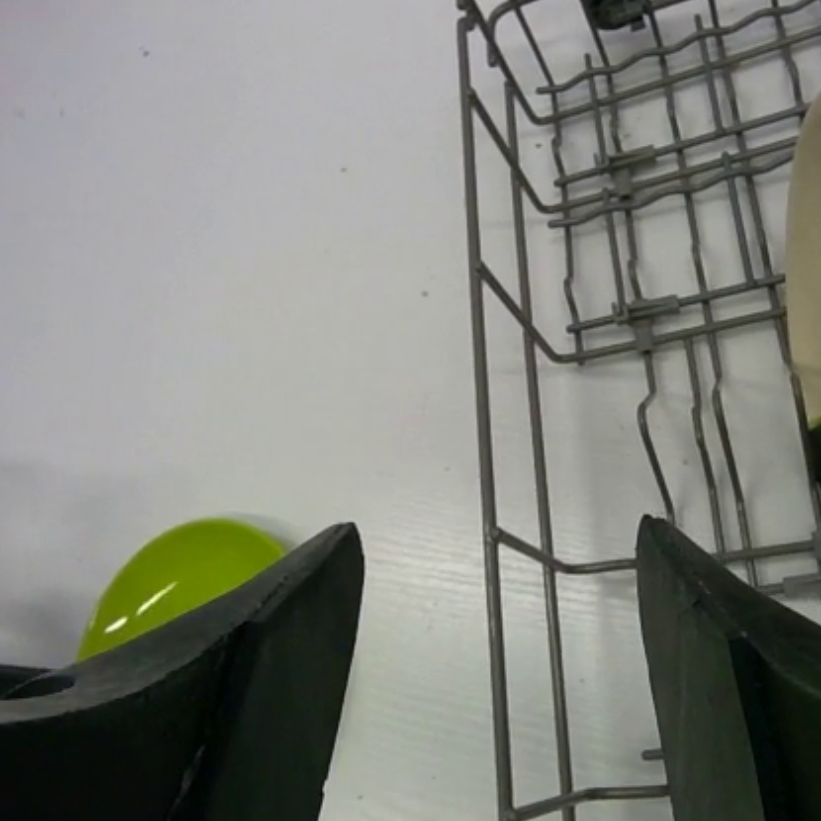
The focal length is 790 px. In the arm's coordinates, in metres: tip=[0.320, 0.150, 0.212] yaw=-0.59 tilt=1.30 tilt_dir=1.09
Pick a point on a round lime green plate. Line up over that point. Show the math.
Round lime green plate: at (198, 560)
Spot straight below the gripper: (689, 656)
Offset right in the image ≈ -0.244 m
Offset up in the image ≈ 0.061 m
Image right, in the arm's axes = (cos(yaw), sin(yaw)) = (cos(-0.59), sin(-0.59)) = (0.831, -0.556)
Image up, in the arm's axes = (-sin(yaw), cos(yaw)) = (0.556, 0.831)
Move = offset right · image right + offset up · image up = -0.244 · (0.831, -0.556) + 0.061 · (0.556, 0.831) = (-0.169, 0.186) m
Target = tip + move = (0.320, 0.150) + (-0.169, 0.186) = (0.151, 0.336) m
Length of the move = √((-0.169)² + 0.186²) = 0.251 m
Lined up to begin with (within 0.02 m)? 0.251 ≥ 0.02, so no
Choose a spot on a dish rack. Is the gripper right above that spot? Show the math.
Dish rack: at (638, 90)
Spot straight below the gripper: (689, 656)
Offset right in the image ≈ 0.004 m
Offset up in the image ≈ 0.274 m
Image right, in the arm's axes = (cos(yaw), sin(yaw)) = (cos(-0.59), sin(-0.59)) = (0.831, -0.556)
Image up, in the arm's axes = (-sin(yaw), cos(yaw)) = (0.556, 0.831)
Move = offset right · image right + offset up · image up = 0.004 · (0.831, -0.556) + 0.274 · (0.556, 0.831) = (0.156, 0.225) m
Target = tip + move = (0.320, 0.150) + (0.156, 0.225) = (0.476, 0.375) m
Length of the move = √(0.156² + 0.225²) = 0.274 m
Lined up (within 0.02 m)? 0.274 ≥ 0.02, so no
